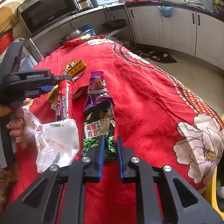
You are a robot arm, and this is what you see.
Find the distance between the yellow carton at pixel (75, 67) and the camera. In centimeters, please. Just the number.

21.8

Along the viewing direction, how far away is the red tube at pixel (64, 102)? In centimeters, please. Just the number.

15.0

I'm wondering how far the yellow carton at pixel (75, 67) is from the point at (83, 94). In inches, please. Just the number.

3.4

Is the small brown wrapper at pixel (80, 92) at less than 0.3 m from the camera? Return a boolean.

True

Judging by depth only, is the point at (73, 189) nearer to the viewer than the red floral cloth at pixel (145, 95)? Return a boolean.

True

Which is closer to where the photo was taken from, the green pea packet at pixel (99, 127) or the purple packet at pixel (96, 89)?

green pea packet

